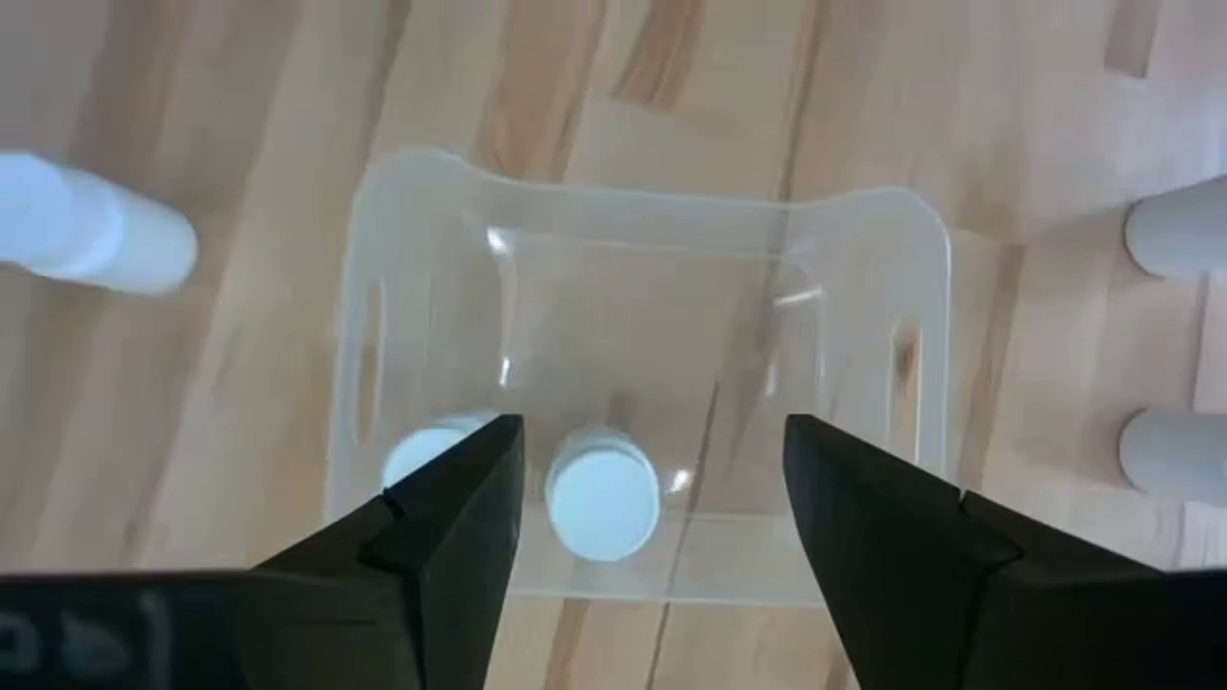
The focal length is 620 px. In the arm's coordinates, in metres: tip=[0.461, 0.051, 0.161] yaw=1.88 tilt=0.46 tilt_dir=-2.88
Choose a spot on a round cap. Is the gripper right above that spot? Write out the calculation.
Round cap: at (602, 489)
Spot straight below the gripper: (623, 425)
Error right in the picture ≈ -0.010 m
Error up in the picture ≈ -0.019 m
Picture right, in the arm's axes = (cos(yaw), sin(yaw)) = (cos(1.88), sin(1.88)) = (-0.304, 0.953)
Picture up, in the arm's axes = (-sin(yaw), cos(yaw)) = (-0.953, -0.304)
Move = error right · picture right + error up · picture up = -0.010 · (-0.304, 0.953) + (-0.019) · (-0.953, -0.304) = (0.021, -0.004) m
Goal = tip + move = (0.461, 0.051) + (0.021, -0.004) = (0.482, 0.047) m
Length of the move = √(0.021² + (-0.004)²) = 0.021 m
Lined up (within 0.02 m)? 0.021 ≥ 0.02, so no
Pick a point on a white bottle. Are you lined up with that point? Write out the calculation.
White bottle: at (87, 232)
Spot straight below the gripper: (623, 425)
Error right in the picture ≈ -0.186 m
Error up in the picture ≈ 0.067 m
Picture right, in the arm's axes = (cos(yaw), sin(yaw)) = (cos(1.88), sin(1.88)) = (-0.304, 0.953)
Picture up, in the arm's axes = (-sin(yaw), cos(yaw)) = (-0.953, -0.304)
Move = error right · picture right + error up · picture up = -0.186 · (-0.304, 0.953) + 0.067 · (-0.953, -0.304) = (-0.007, -0.198) m
Goal = tip + move = (0.461, 0.051) + (-0.007, -0.198) = (0.454, -0.147) m
Length of the move = √((-0.007)² + (-0.198)²) = 0.198 m
Lined up (within 0.02 m)? 0.198 ≥ 0.02, so no
